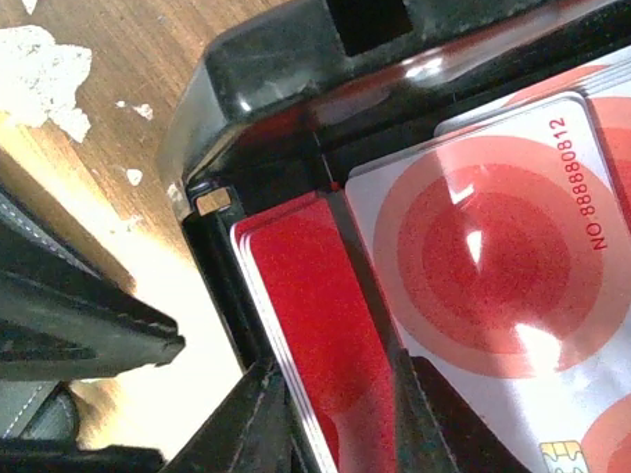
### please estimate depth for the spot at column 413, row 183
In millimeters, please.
115 millimeters

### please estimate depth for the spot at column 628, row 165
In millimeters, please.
98 millimeters

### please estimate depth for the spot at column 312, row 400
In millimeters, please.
89 millimeters

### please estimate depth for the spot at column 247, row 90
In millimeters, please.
54 millimeters

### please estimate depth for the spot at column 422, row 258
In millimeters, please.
118 millimeters

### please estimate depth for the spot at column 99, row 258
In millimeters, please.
157 millimeters

